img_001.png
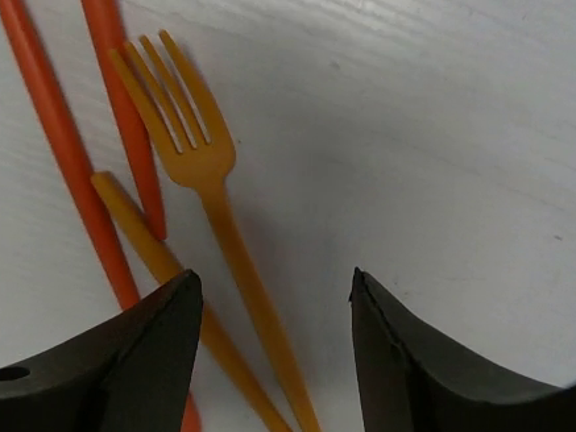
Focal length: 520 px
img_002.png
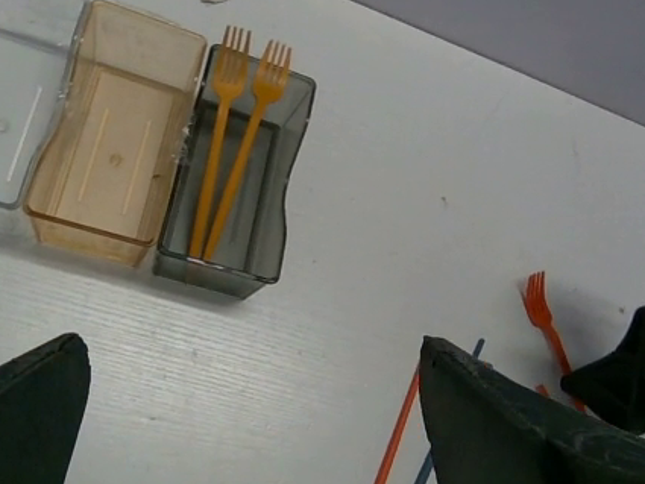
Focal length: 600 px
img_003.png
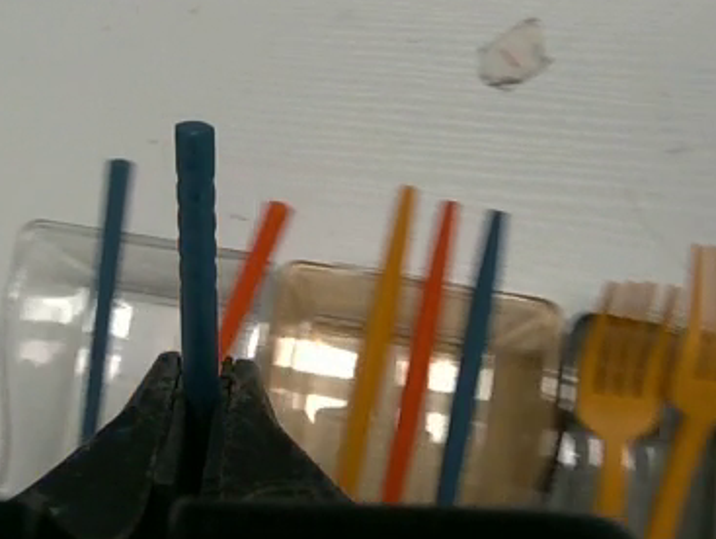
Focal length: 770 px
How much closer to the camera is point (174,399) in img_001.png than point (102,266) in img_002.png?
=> 0.289 m
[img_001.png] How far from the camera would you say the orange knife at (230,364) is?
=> 0.194 m
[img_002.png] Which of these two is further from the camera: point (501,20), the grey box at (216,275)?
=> point (501,20)
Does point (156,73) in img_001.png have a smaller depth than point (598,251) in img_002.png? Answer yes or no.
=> yes
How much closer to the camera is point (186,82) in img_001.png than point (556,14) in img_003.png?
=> 0.155 m
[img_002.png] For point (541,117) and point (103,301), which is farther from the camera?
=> point (541,117)
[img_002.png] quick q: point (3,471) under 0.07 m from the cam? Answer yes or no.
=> no
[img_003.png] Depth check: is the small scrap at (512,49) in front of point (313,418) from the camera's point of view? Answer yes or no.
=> no
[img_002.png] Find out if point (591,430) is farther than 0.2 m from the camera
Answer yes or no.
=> no
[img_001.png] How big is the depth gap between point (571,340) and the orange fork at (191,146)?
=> 0.030 m
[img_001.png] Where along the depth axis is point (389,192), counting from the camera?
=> 0.175 m
